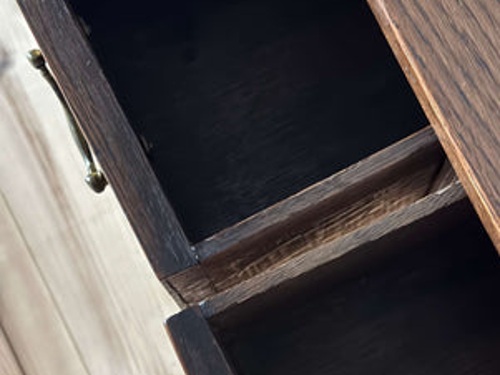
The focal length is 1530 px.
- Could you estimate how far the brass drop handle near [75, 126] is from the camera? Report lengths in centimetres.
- 91.9 cm
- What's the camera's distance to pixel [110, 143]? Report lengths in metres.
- 0.818 m
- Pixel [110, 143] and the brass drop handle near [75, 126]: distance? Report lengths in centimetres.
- 10.9 cm
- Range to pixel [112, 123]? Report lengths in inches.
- 32.4 in
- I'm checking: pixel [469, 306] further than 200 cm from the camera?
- no
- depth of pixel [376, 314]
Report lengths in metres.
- 0.914 m
